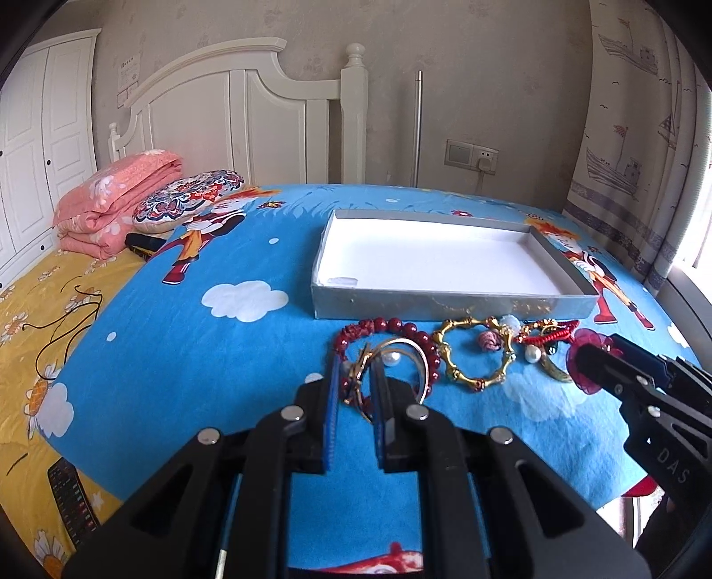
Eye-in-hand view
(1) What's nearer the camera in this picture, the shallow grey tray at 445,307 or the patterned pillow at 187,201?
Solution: The shallow grey tray
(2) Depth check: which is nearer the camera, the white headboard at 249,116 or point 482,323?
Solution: Point 482,323
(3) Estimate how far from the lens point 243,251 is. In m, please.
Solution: 0.311m
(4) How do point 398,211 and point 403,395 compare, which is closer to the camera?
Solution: Point 403,395
